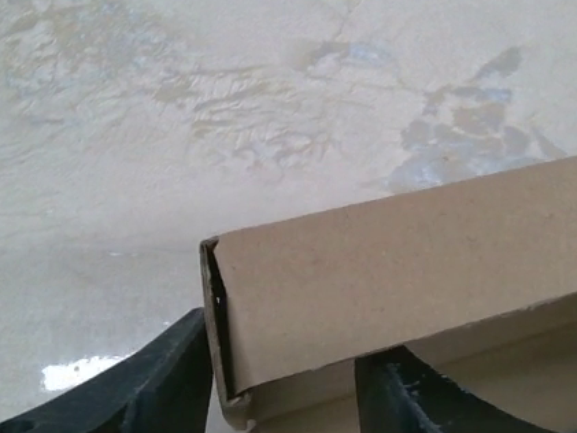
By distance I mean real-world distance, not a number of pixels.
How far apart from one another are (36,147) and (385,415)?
0.235m

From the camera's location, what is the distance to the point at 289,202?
0.848 ft

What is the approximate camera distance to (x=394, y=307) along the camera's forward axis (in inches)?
4.18

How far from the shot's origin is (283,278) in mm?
111

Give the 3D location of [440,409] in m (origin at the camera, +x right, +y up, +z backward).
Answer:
(0.023, -0.030, -0.080)

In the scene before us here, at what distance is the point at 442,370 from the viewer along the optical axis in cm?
22.8

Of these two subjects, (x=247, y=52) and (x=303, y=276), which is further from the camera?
(x=247, y=52)

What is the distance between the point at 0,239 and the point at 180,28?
0.142 metres

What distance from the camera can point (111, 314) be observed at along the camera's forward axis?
23.8 cm

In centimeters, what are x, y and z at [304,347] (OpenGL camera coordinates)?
(0.3, -2.6, -10.3)

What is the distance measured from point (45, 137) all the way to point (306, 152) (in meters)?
0.129

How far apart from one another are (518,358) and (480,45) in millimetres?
170

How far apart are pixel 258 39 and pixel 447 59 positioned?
0.340 ft

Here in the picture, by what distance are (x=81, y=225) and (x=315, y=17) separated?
0.547 ft

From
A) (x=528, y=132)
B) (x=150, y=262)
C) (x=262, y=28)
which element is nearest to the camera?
(x=150, y=262)

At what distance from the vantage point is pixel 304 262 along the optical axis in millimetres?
113

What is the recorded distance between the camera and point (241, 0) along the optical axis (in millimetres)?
303

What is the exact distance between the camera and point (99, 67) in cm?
28.5

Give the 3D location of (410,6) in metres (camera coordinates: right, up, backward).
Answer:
(0.069, 0.119, -0.303)

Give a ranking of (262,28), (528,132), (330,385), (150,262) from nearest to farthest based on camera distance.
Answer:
1. (330,385)
2. (150,262)
3. (528,132)
4. (262,28)

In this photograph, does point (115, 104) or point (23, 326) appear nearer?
point (23, 326)

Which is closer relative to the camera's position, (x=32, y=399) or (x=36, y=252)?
(x=32, y=399)

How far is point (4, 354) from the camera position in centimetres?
23.2
